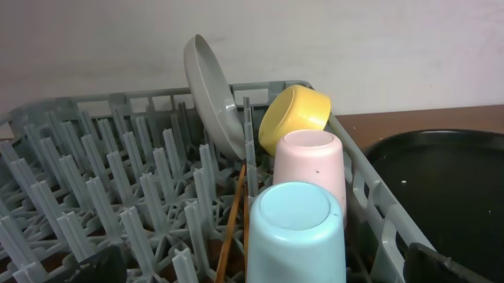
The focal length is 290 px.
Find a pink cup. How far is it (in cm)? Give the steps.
Position in the image: (308, 159)
Edge pixels: (273, 176), (344, 176)
Size in pixels = 344 - 273 = 71 px
Actual size ~ 6.1 cm
Depth = focal length * actual size / size in pixels = 290 * 6.1 / 71 = 24.9 cm
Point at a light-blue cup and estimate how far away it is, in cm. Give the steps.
Position in the image: (296, 273)
Edge pixels: (248, 249), (344, 249)
Size in pixels = 344 - 248 = 96 px
Actual size ~ 5.8 cm
Depth = focal length * actual size / size in pixels = 290 * 5.8 / 96 = 17.5 cm
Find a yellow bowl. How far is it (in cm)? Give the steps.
Position in the image: (298, 110)
Edge pixels: (259, 133), (326, 96)
Size in pixels = sqrt((326 - 259)**2 + (133 - 96)**2) = 77 px
Actual size ~ 10.5 cm
Depth = focal length * actual size / size in pixels = 290 * 10.5 / 77 = 39.5 cm
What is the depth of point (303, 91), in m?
0.377
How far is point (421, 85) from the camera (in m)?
0.617
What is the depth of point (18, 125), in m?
0.455
